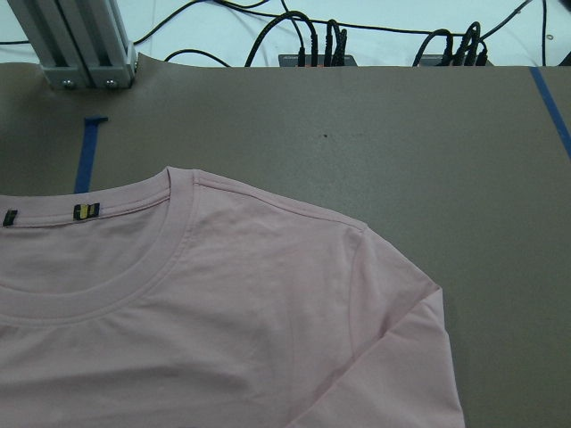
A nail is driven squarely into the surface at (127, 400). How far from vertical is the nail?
~0°
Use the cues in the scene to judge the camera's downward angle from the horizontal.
~62°
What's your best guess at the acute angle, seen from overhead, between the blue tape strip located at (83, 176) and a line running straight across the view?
~87°
